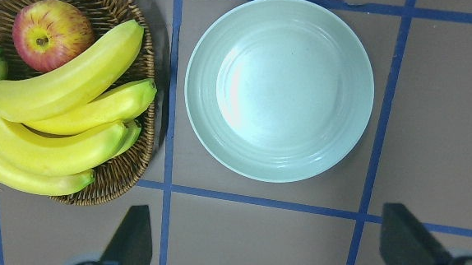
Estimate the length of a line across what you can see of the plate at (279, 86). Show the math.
Physical span ≈ 19.6 cm
Edges: (184, 90), (373, 90)
Span in the image = 373 − 184 = 189 px
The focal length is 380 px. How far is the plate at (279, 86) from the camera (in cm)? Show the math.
Depth = focal length × physical span ÷ span in the image = 380 × 19.6 ÷ 189 = 39.4 cm
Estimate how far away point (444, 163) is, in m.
0.424
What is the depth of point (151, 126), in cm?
41.8
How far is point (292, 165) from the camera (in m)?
0.429
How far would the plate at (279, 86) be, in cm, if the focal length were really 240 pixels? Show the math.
Depth = focal length × physical span ÷ span in the image = 240 × 19.6 ÷ 189 = 24.9 cm
